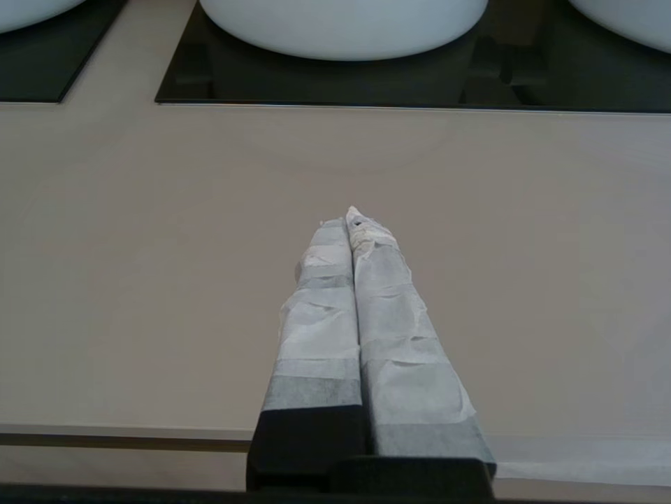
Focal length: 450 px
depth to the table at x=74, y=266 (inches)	10
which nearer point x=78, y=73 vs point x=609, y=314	point x=609, y=314
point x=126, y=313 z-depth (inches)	10
